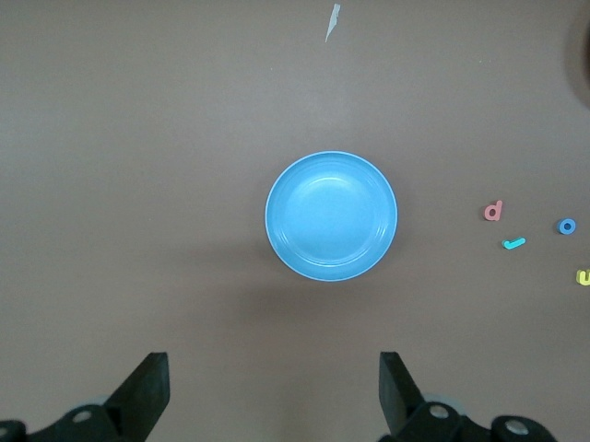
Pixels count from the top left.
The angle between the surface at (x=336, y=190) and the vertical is 89 degrees.
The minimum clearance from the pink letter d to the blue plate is 14.4 cm.
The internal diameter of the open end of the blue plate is 18.4 cm.
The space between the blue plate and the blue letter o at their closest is 26.2 cm.
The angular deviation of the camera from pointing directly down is 8 degrees.
